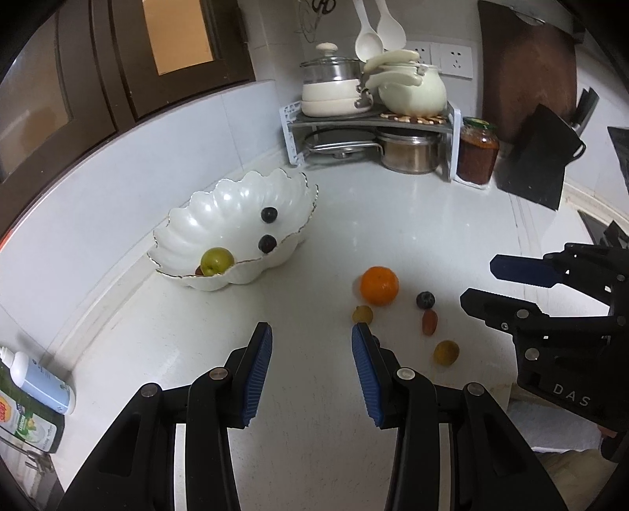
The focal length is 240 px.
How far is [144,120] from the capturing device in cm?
33.0

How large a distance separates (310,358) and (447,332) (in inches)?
6.02

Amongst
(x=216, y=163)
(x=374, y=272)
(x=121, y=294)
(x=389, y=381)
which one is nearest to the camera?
(x=389, y=381)

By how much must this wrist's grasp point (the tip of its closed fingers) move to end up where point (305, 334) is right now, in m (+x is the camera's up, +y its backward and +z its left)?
(-0.040, -0.132, 0.007)

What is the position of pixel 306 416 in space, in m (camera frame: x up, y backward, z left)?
(-0.141, -0.197, 0.005)

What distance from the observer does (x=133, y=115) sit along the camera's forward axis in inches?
12.01

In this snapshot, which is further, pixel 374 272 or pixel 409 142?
pixel 409 142

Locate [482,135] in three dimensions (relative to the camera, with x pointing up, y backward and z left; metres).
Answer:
(0.271, -0.351, -0.351)

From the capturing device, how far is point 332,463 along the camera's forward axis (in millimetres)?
160

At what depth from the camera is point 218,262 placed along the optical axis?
303 millimetres

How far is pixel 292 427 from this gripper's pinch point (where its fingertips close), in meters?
0.13

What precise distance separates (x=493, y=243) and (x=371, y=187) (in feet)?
0.87

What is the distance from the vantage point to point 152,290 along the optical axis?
35.6 cm

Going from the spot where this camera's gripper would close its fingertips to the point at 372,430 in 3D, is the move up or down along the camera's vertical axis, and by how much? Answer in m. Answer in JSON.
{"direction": "down", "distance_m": 0.113}

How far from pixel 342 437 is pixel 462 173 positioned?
0.55m

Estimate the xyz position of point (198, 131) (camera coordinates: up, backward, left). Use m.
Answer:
(0.273, -0.392, 0.227)

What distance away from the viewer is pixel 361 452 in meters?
0.16

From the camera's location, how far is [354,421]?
18.6 centimetres

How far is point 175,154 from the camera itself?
37.1cm

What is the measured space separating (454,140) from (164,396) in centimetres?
53.8

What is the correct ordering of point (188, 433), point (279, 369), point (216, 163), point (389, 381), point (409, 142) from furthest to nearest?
point (216, 163) → point (409, 142) → point (279, 369) → point (389, 381) → point (188, 433)

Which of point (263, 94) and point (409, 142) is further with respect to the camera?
point (263, 94)

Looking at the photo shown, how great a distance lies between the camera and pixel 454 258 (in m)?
0.30

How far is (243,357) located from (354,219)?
0.34 meters

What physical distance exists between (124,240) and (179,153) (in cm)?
19.5

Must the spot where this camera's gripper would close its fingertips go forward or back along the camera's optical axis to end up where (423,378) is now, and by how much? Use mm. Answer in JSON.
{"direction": "back", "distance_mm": 60}
